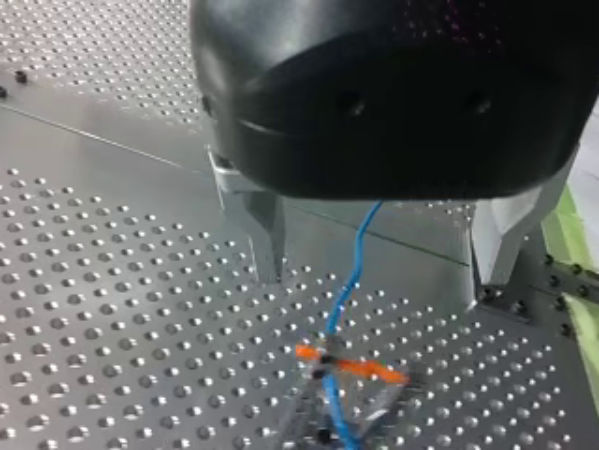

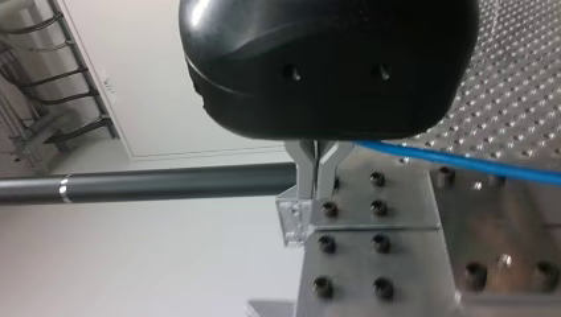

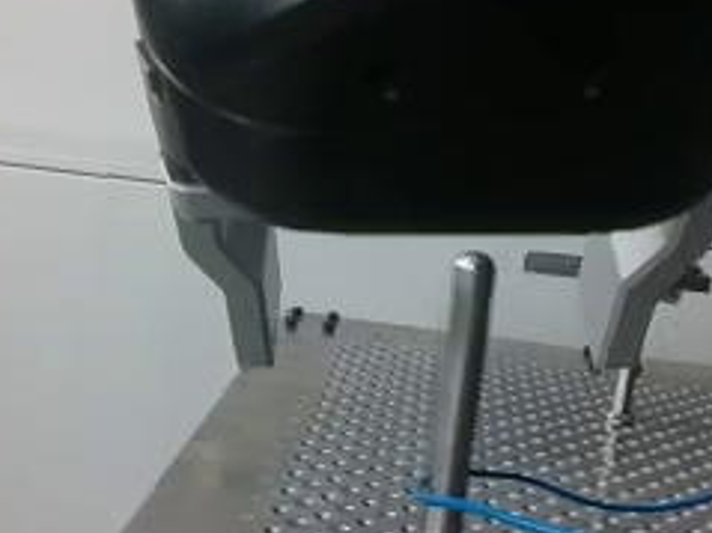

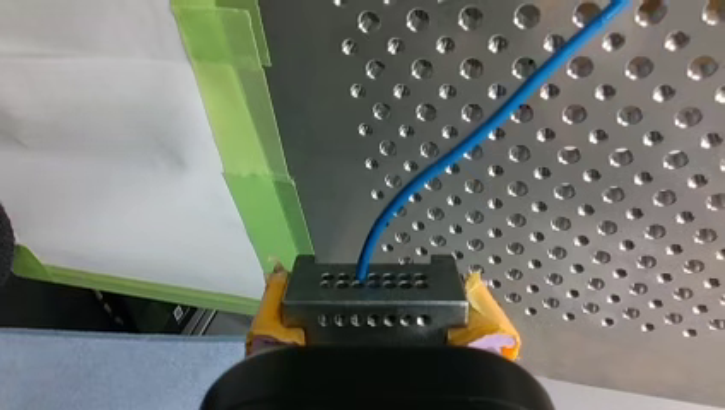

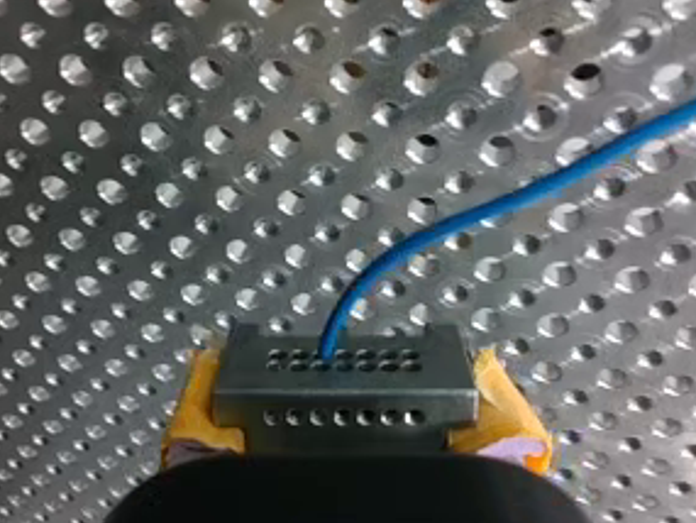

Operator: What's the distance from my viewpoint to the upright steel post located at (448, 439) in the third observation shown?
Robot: 10.4 in
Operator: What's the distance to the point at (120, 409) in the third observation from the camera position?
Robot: 51.4 in
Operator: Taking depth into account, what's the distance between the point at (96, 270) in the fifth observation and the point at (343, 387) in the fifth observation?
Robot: 6.7 in
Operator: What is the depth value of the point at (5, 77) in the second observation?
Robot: 67.2 in
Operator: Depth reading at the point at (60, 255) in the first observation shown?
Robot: 14.8 in
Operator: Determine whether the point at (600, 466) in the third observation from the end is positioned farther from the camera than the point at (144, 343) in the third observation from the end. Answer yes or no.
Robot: no
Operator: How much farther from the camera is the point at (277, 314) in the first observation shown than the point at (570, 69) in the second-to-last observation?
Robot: 7.6 in
